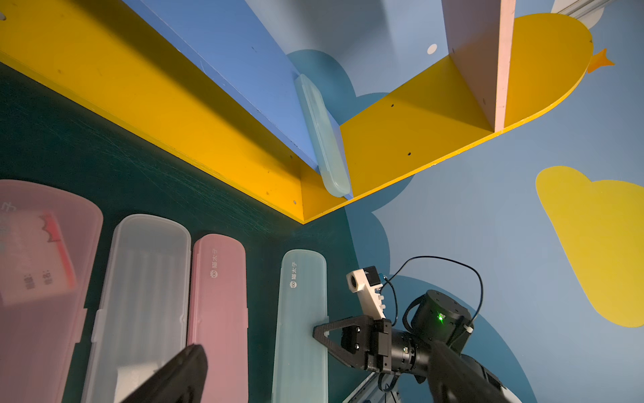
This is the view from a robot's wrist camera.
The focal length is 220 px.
How should I move, left or right, to get my gripper in line with the counter pink case at pixel (218, 322)?
=> Left
what's the side-to-side gap from the fingers to the outer frosted case at pixel (139, 322)
I need it in cm. No need to be exact. Write numbers in words.
=> Left by eighteen centimetres
Report the depth value at the outer frosted case at pixel (139, 322). I need it in cm. No need to be exact. Write numbers in words.
=> Twenty-two centimetres
how far in front of the tool tip is the counter pink case at pixel (218, 322), along the approach
I need it in cm. No need to be exact. Write numbers in words.
=> Fourteen centimetres
